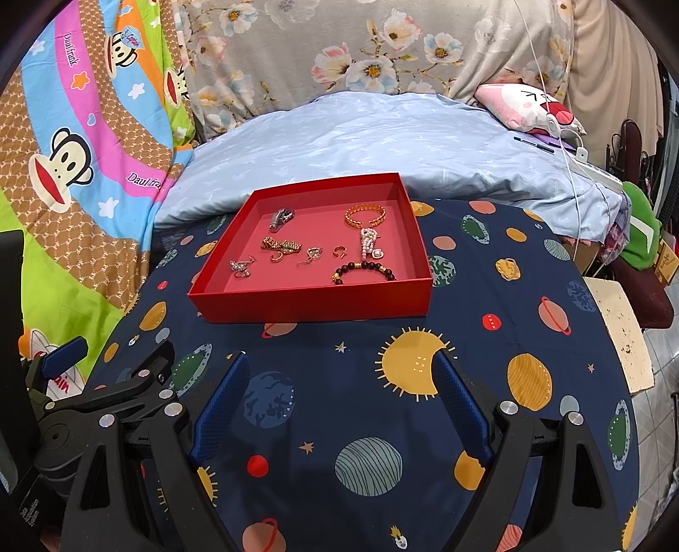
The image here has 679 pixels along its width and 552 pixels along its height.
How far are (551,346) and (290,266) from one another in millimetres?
313

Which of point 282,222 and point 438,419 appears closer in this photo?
point 438,419

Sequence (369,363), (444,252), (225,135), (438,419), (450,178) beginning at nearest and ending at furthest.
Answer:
(438,419) → (369,363) → (444,252) → (450,178) → (225,135)

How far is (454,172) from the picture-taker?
0.399 meters

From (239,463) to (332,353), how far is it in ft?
0.425

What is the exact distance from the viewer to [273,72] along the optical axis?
2.695 feet

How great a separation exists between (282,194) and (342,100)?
0.793 m

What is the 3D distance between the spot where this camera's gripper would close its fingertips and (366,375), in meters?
0.093

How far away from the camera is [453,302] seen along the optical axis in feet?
0.823

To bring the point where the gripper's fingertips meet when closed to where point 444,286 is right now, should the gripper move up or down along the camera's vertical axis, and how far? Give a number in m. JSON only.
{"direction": "up", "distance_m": 0.036}

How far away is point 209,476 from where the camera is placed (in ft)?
0.516

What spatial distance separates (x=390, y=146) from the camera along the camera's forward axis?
51.4 cm

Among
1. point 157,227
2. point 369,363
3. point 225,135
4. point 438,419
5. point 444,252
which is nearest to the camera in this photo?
point 438,419

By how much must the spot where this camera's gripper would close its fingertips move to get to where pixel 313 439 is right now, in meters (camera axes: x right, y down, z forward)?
(-0.023, 0.083, 0.050)

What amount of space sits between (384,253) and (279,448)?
0.794 feet

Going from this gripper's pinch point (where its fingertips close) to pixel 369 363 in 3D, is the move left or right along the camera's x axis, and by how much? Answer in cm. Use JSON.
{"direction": "right", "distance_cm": 2.3}

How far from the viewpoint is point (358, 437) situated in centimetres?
17.7

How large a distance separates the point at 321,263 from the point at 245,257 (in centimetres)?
11.7

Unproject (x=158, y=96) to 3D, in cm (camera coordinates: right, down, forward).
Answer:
(-61.8, -64.3, 54.8)

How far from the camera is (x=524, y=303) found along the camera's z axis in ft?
0.766

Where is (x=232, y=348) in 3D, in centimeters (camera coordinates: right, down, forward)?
(-11.1, 6.4, 24.8)

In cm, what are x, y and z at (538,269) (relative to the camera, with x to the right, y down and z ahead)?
(25.0, -2.1, 26.4)

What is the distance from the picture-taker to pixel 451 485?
13.6cm

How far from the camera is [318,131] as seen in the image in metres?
0.681

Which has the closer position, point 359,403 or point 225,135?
point 359,403

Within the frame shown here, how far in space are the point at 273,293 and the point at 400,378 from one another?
0.131 meters
